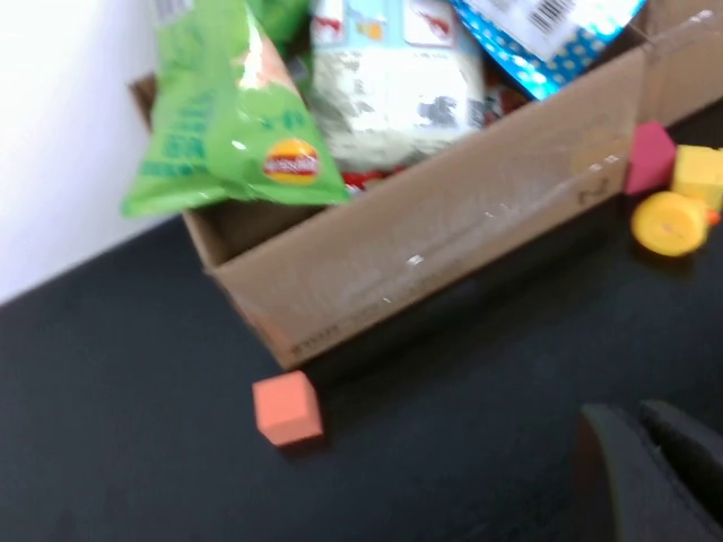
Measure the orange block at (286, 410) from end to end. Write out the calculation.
Actual size ≈ 5.0 cm
Endpoints: (278, 376), (294, 442)
Apparent size = √((294 − 278)² + (442 − 376)²) = 68 px
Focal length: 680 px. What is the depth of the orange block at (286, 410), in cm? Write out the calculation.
Depth = focal length × actual size / apparent size = 680 × 5.0 / 68 = 50.0 cm
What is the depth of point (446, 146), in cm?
42.9
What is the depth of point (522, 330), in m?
0.497
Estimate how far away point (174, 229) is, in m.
0.623
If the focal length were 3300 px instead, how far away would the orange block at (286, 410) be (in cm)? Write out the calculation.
Depth = focal length × actual size / apparent size = 3300 × 5.0 / 68 = 242.6 cm
